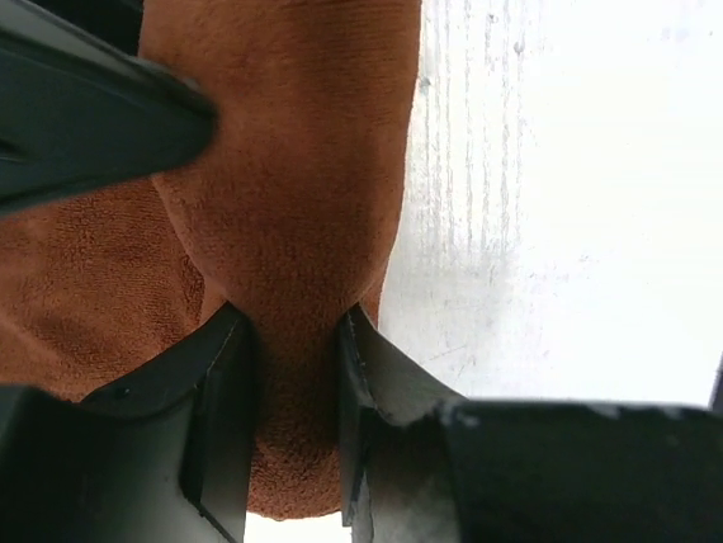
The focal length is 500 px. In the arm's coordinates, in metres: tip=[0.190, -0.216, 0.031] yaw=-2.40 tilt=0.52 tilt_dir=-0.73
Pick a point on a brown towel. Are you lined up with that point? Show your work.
Brown towel: pixel (58, 296)
Going straight down, the gripper lands at: (297, 301)
Gap right in the image: about -0.087 m
Gap up in the image: about -0.012 m
Image right, in the arm's axes = (cos(yaw), sin(yaw)) = (cos(-2.40), sin(-2.40)) = (-0.737, -0.675)
Image up, in the arm's axes = (-sin(yaw), cos(yaw)) = (0.675, -0.737)
Move = gap right * image right + gap up * image up = -0.087 * (-0.737, -0.675) + (-0.012) * (0.675, -0.737) = (0.056, 0.068) m
Target = tip + move = (0.190, -0.216) + (0.056, 0.068) = (0.246, -0.148) m
Distance to move = sqrt(0.056^2 + 0.068^2) = 0.088 m
Lined up (within 0.02 m)? 0.088 >= 0.02, so no
